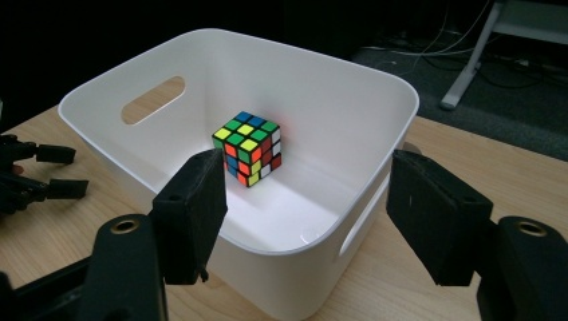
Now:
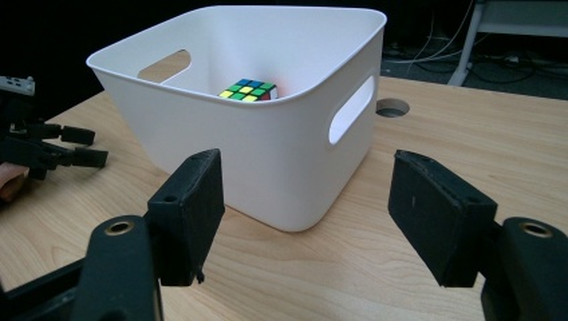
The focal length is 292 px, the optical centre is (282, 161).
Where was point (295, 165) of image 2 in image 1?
[298, 289]
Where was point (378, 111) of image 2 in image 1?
hidden
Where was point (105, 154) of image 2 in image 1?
[85, 184]
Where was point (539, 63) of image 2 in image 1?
[549, 69]
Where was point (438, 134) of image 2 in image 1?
hidden
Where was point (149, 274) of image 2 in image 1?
on the gripper
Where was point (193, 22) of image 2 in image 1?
[190, 44]
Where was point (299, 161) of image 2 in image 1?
[303, 286]
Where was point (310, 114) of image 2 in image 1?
[322, 253]
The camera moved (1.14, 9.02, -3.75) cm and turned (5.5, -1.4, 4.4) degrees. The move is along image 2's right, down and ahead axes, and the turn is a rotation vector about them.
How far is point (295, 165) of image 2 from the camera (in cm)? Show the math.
Same point in image 1: (298, 289)
Lens distortion: small
Corrected for the turn = (298, 289) rotated by (-5.5, 1.4, -4.4) degrees = (318, 322)
Disparity in y = 322 − 165 = 157 px
Pixels from centre = 322 − 161 = 161 px
Depth = (focal length × move down − pixels from centre × move ahead) / disparity = (292 × 9.02 − 161 × (-3.75)) / 157 = (2633.84 − (-603.75)) / 157 = 3237.59 / 157 = 20.6 cm
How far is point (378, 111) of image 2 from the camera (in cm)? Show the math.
Same point in image 1: hidden, so can't triangulate
Depth by eye ≈ 40.5 cm
